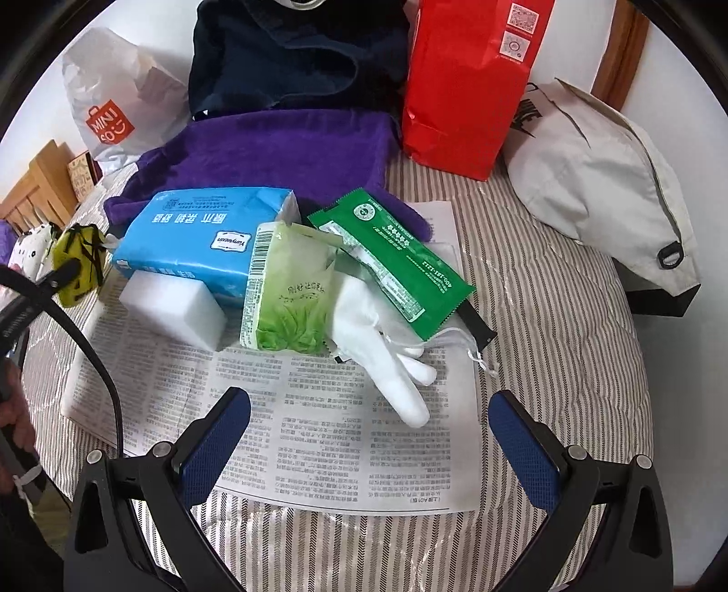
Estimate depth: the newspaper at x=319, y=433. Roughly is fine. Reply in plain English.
About 16 cm.
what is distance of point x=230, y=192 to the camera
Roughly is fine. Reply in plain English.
I'd say 19 cm.
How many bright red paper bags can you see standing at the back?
There is one bright red bag.
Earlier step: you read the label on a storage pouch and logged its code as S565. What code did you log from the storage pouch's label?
S565
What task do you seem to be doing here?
Picking up items from a pile
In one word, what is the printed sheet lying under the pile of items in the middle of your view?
Newspaper
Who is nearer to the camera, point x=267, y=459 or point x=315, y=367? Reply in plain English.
Point x=267, y=459 is nearer.
